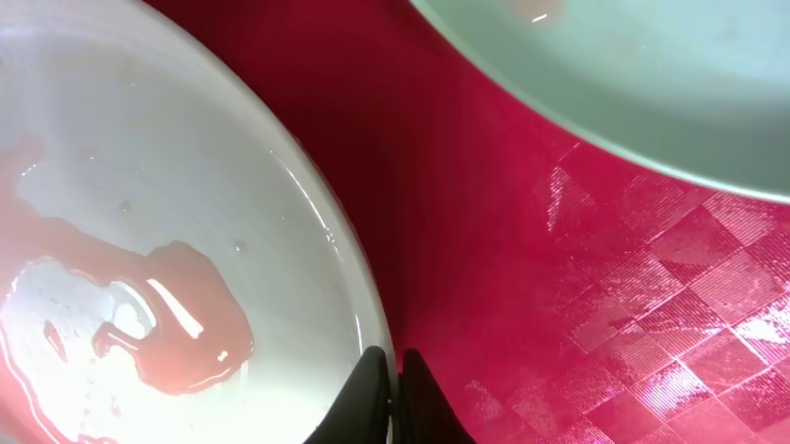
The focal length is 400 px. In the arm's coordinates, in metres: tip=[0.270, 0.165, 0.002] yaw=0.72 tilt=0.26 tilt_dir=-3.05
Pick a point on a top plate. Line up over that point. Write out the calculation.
Top plate: pixel (657, 74)
Going straight down, the gripper lands at: (399, 342)
Gap right in the image: about 0.048 m
Gap up in the image: about 0.066 m
Image right, in the arm's axes = (cos(yaw), sin(yaw)) = (cos(0.72), sin(0.72)) = (0.752, 0.659)
Image up, in the arm's axes = (-sin(yaw), cos(yaw)) = (-0.659, 0.752)
Move = gap right * image right + gap up * image up = 0.048 * (0.752, 0.659) + 0.066 * (-0.659, 0.752) = (-0.007, 0.081) m
Goal = tip + move = (0.270, 0.165) + (-0.007, 0.081) = (0.263, 0.246) m
Distance to move = sqrt((-0.007)^2 + 0.081^2) = 0.081 m
Lined up before the move (within 0.02 m)? 0.081 >= 0.02, so no
